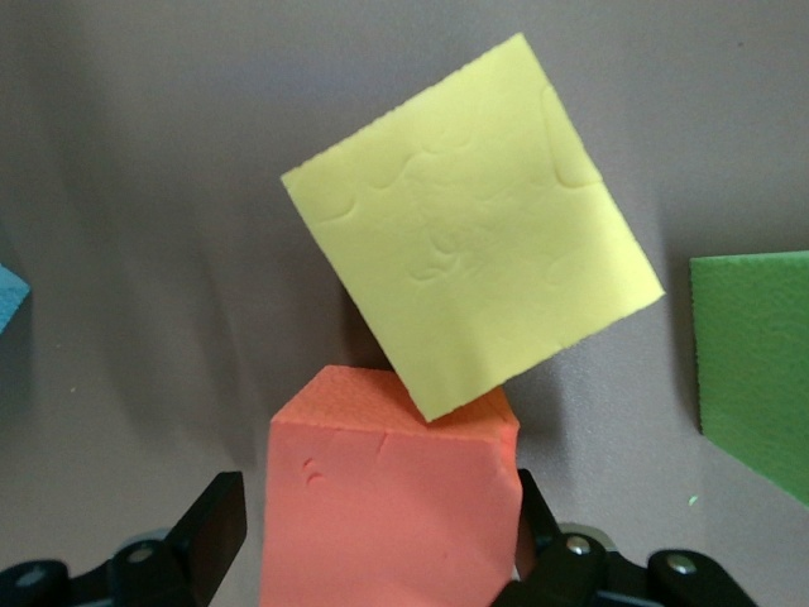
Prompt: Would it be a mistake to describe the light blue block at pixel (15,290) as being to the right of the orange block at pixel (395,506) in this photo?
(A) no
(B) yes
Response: B

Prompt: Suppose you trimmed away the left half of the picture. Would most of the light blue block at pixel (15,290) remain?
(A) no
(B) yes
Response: A

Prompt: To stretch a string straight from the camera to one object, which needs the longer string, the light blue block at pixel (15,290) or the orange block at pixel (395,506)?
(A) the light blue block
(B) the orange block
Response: A

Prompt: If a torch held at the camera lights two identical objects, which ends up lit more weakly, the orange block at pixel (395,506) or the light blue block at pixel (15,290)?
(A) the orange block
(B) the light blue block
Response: B

